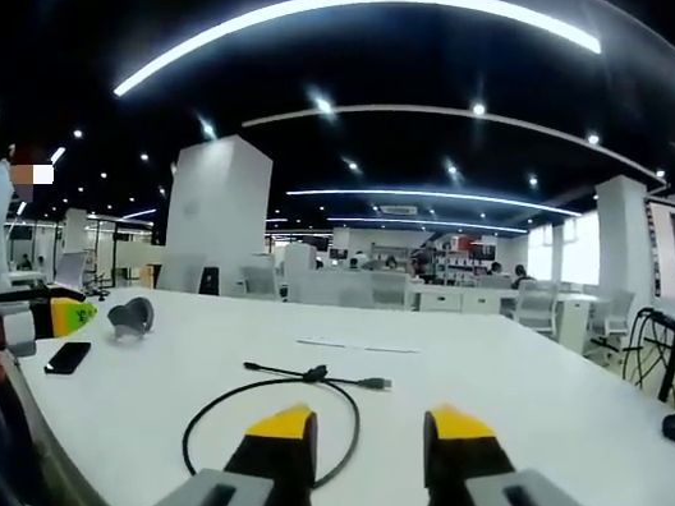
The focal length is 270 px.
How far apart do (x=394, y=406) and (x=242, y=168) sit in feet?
11.574

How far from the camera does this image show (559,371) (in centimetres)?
38.6

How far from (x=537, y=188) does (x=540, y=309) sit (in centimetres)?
354.8

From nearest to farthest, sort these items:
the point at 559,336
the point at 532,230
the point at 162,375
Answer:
the point at 162,375 < the point at 559,336 < the point at 532,230

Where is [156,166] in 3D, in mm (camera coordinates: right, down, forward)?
(-3165, -1577, 3749)

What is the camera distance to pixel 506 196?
16.176 ft

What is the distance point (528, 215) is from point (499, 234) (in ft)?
2.971

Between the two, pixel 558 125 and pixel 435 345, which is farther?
pixel 558 125

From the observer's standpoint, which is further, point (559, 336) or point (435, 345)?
point (559, 336)

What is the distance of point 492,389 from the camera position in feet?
1.191

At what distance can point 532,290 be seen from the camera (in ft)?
6.882

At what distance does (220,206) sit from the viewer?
119.51 inches

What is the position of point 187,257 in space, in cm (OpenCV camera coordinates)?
(-103.6, 0.4, 165.1)

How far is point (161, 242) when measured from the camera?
128.16 inches

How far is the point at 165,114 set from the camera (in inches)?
111.05

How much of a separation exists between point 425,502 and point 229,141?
365.9 centimetres

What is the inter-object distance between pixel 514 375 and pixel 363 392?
1.022 feet

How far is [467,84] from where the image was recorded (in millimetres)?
2288

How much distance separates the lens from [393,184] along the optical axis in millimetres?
5537

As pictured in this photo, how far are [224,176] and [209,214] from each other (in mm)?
487

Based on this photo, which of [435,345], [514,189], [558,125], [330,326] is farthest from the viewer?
[514,189]

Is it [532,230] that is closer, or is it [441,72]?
[441,72]

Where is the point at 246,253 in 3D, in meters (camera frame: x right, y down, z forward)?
(-1.257, -0.011, 3.559)
